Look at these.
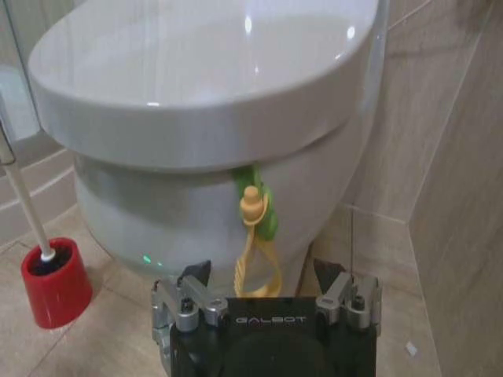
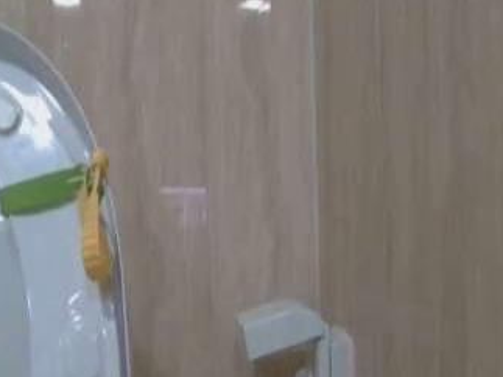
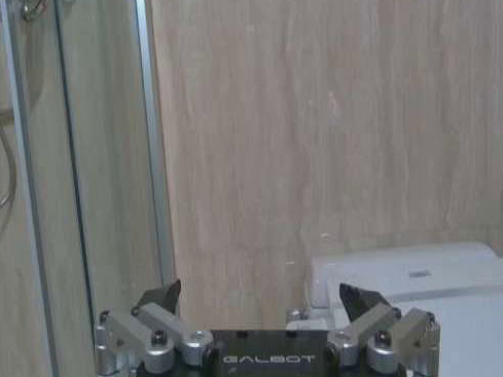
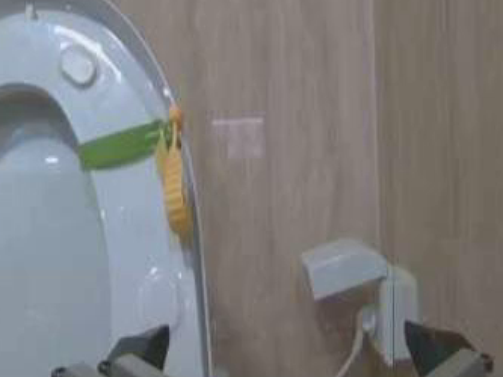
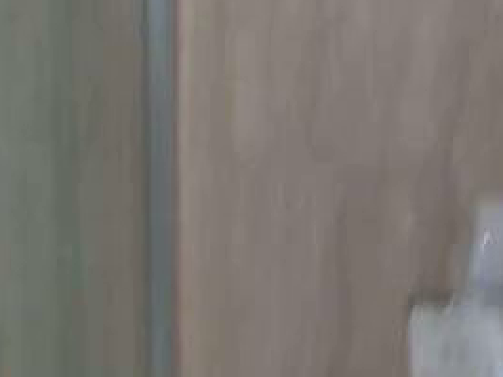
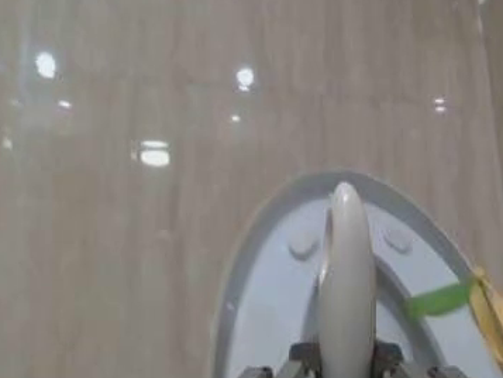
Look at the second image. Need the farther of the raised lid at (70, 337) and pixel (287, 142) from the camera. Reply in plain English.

Comparing pixel (287, 142) and the raised lid at (70, 337), the more distant object is pixel (287, 142).

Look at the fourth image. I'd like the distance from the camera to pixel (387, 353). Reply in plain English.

The scene depth at pixel (387, 353) is 704 mm.

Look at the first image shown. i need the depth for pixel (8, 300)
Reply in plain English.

Pixel (8, 300) is at a depth of 529 mm.

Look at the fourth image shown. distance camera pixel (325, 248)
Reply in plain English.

The estimated depth of pixel (325, 248) from the camera is 761 mm.

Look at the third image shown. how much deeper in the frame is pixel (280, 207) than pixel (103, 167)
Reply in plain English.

Pixel (280, 207) is more remote from the camera than pixel (103, 167) by 266 mm.

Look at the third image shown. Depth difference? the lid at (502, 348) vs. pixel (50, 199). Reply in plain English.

The lid at (502, 348) is more remote from the camera than pixel (50, 199) by 77 mm.

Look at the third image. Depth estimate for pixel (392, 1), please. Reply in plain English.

Seen from the camera, pixel (392, 1) lies at a depth of 880 mm.

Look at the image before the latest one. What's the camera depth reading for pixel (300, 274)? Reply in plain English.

Measured from the camera, pixel (300, 274) is 791 mm away.

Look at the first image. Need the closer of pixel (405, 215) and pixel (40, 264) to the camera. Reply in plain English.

Looking at pixel (405, 215) and pixel (40, 264), what sits nearer the lens is pixel (40, 264).

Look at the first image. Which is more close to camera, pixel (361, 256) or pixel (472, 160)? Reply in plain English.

Between pixel (361, 256) and pixel (472, 160), the one closer to the camera is pixel (472, 160).

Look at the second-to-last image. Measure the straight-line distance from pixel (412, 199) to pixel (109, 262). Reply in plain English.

distance from pixel (412, 199) to pixel (109, 262) is roughly 379 mm

